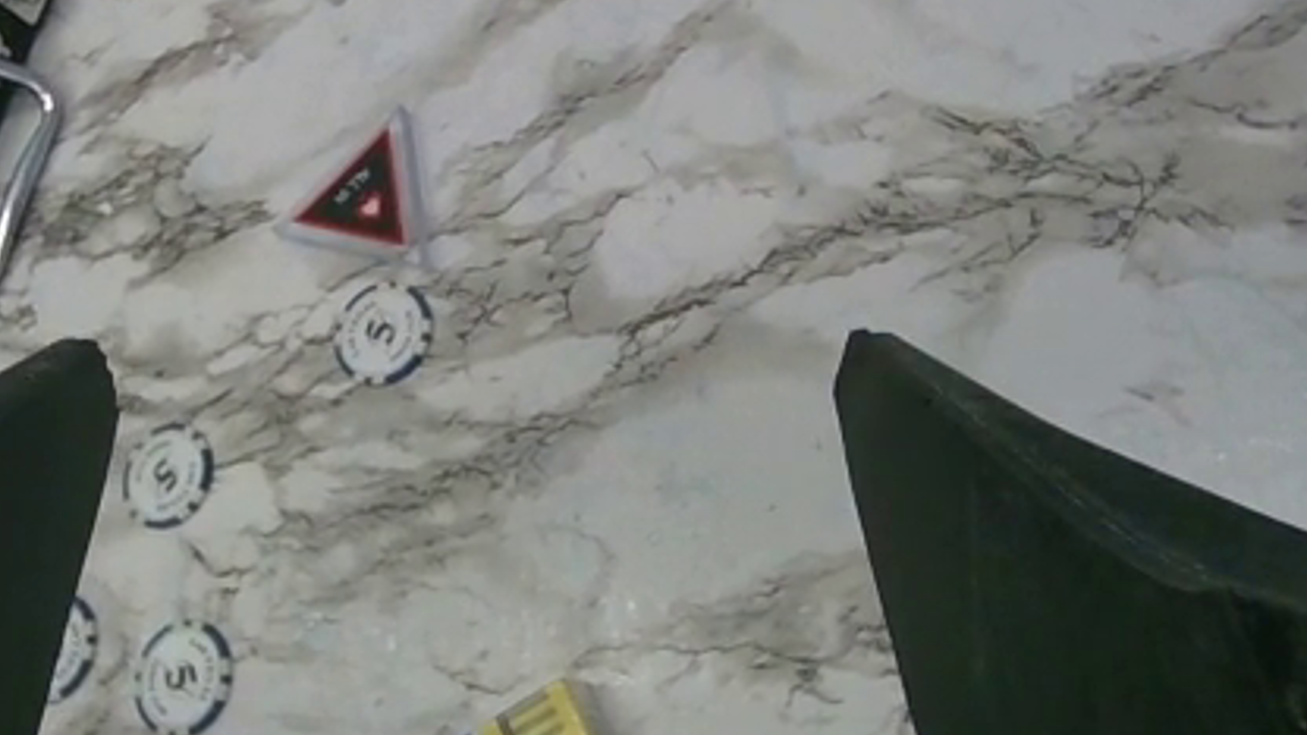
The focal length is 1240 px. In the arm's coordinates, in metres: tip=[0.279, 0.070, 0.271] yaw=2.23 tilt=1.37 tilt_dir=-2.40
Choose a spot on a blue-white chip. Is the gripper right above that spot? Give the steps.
Blue-white chip: at (384, 321)
Where the gripper would land: (847, 647)
Gap right in the image ≈ -0.153 m
Gap up in the image ≈ 0.125 m
Image right, in the arm's axes = (cos(yaw), sin(yaw)) = (cos(2.23), sin(2.23)) = (-0.612, 0.790)
Image up, in the arm's axes = (-sin(yaw), cos(yaw)) = (-0.790, -0.612)
Move = gap right × image right + gap up × image up = -0.153 × (-0.612, 0.790) + 0.125 × (-0.790, -0.612) = (-0.005, -0.197) m
Goal = tip + move = (0.279, 0.070) + (-0.005, -0.197) = (0.274, -0.127) m
Distance to move = √((-0.005)² + (-0.197)²) = 0.197 m
Lined up (within 0.02 m)? 0.197 ≥ 0.02, so no
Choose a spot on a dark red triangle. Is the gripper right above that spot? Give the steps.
Dark red triangle: at (359, 205)
Where the gripper would land: (847, 647)
Gap right in the image ≈ -0.162 m
Gap up in the image ≈ 0.171 m
Image right, in the arm's axes = (cos(yaw), sin(yaw)) = (cos(2.23), sin(2.23)) = (-0.612, 0.790)
Image up, in the arm's axes = (-sin(yaw), cos(yaw)) = (-0.790, -0.612)
Move = gap right × image right + gap up × image up = -0.162 × (-0.612, 0.790) + 0.171 × (-0.790, -0.612) = (-0.036, -0.233) m
Goal = tip + move = (0.279, 0.070) + (-0.036, -0.233) = (0.243, -0.163) m
Distance to move = √((-0.036)² + (-0.233)²) = 0.236 m
Lined up (within 0.02 m)? 0.236 ≥ 0.02, so no
